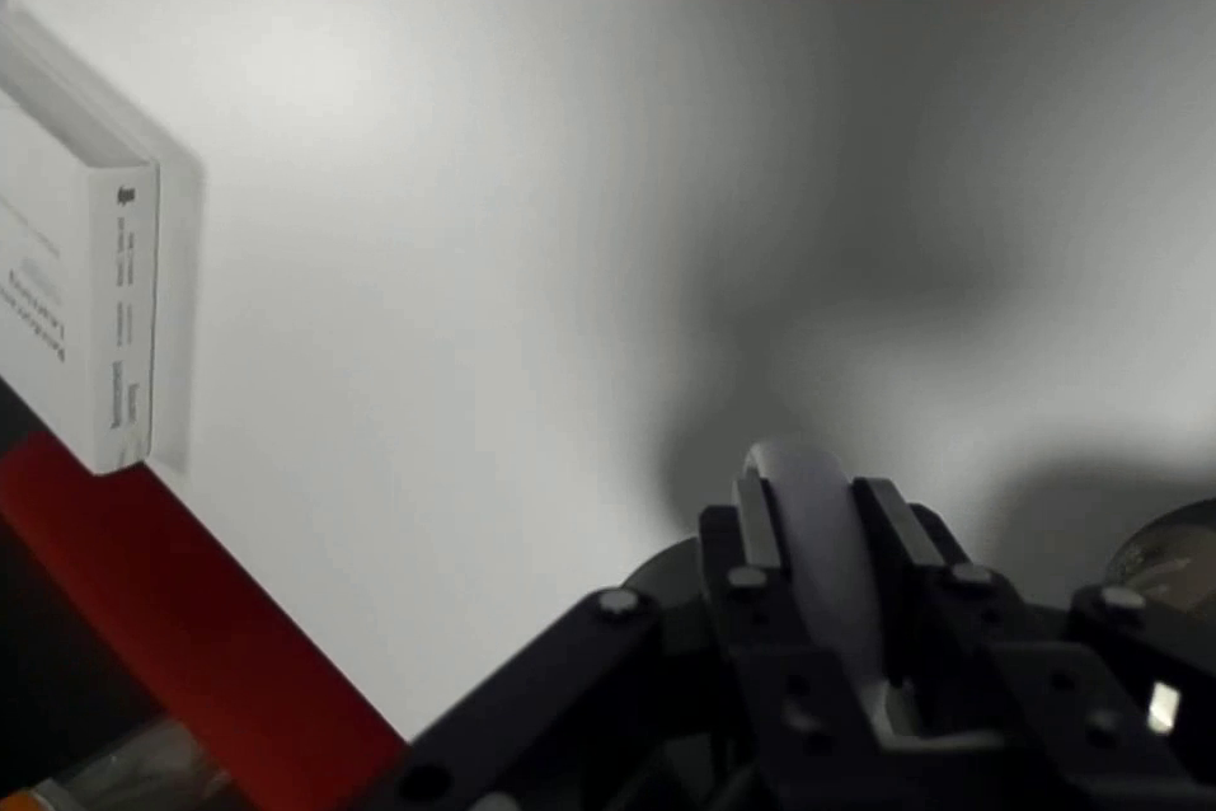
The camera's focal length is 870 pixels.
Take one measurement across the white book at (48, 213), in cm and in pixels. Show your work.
Physical size ~ 26.1 cm
Opposite edges: (25, 50), (86, 466)
Size in the image = sqrt((86 - 25)**2 + (466 - 50)**2) = 420 px
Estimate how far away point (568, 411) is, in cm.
37.2
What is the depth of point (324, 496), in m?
0.505
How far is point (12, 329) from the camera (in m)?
0.580
